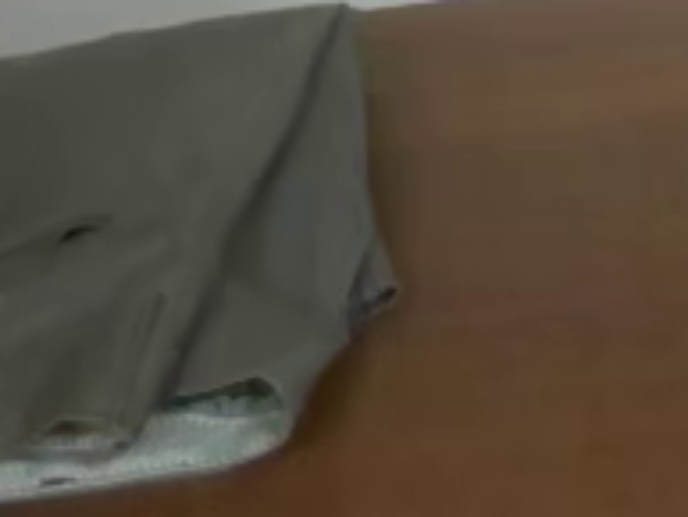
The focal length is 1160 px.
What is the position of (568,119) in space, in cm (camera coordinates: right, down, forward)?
(9.8, -6.0, 49.2)

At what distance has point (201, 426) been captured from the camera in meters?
0.363

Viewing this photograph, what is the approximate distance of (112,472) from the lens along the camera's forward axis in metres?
0.364

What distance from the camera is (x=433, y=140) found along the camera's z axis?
50.1 centimetres

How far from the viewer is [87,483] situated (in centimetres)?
36.8

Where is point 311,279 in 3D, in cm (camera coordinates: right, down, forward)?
(-0.9, 0.7, 40.8)

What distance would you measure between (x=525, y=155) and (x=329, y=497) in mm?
187

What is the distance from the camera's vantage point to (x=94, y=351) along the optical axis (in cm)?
37.7

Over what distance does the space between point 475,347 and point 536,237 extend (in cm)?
6.3

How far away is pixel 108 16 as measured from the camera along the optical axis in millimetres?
640

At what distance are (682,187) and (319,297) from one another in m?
0.147

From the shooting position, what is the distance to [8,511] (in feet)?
1.229

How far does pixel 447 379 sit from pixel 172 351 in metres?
0.085

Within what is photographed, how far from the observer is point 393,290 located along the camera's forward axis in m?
0.418

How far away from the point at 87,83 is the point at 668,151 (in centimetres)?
25.4

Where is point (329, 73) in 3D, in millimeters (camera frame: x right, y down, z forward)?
(-4, -79, 498)

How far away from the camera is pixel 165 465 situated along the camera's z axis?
0.364 meters
